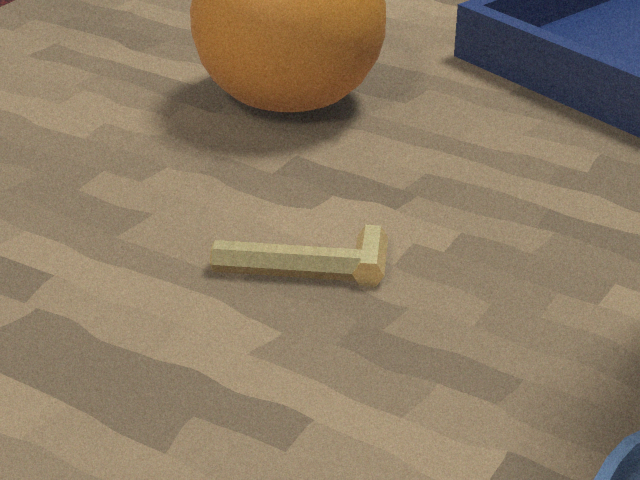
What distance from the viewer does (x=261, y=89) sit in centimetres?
39.5

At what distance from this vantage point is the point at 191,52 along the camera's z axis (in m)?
0.463

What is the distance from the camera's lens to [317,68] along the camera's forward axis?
388 millimetres

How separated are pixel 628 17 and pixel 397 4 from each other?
94mm

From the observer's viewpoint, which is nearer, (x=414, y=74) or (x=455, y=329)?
(x=455, y=329)

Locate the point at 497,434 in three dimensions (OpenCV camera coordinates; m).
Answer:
(0.041, 0.045, 0.282)

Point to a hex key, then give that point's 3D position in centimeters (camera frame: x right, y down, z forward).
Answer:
[307, 259], at (-0.3, 0.5, 33.1)

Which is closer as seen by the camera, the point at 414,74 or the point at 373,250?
the point at 373,250

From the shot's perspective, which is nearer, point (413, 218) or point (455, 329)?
point (455, 329)

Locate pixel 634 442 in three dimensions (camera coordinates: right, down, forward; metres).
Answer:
(0.068, 0.044, 0.263)

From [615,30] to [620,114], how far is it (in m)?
0.079

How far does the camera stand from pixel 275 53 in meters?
0.384

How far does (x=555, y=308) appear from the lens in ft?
1.064

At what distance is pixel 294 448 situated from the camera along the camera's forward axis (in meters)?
0.277

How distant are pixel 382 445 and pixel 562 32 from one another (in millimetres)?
248

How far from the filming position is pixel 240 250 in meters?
0.333

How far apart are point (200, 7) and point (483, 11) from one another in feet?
0.364

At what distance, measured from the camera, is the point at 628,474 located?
0.266 meters
